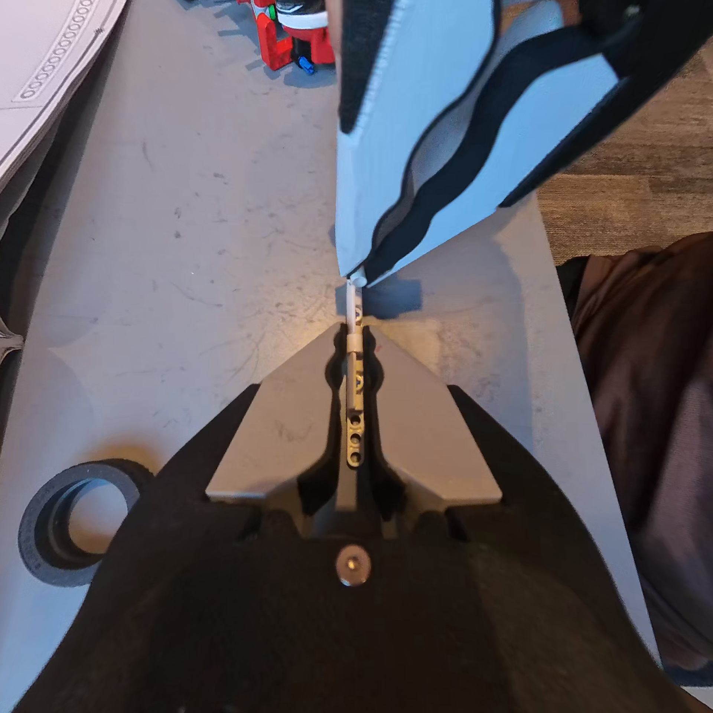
I'd like to know the distance between the spot at pixel column 626, row 327 and the spot at pixel column 132, row 213. Report lengths in mm. Return JSON. -> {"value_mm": 327}
State how much farther from the camera the spot at pixel column 676, row 623 is than the spot at pixel column 132, row 213. Report lengths in mm. Return JSON. -> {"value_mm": 50}
What distance is the spot at pixel column 306, row 502 from the camera at (mm)? Return JSON. -> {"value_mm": 71}
Taking the spot at pixel column 119, row 459 as the closer one, how much farther is the spot at pixel column 626, row 327 (mm)? Return JSON. -> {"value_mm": 95}
Which lies at the greater depth: the spot at pixel column 646, row 397 or the spot at pixel column 290, row 7? Return JSON. -> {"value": "spot at pixel column 646, row 397"}
Please determine how far apart the spot at pixel column 306, row 502 and the spot at pixel column 676, row 623 are. Report lengths in mm. Return JSON. -> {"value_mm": 309}
In the actual world, the spot at pixel column 646, row 397 is how far from the spot at pixel column 290, row 7 (mm)? Return JSON. -> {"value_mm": 312}
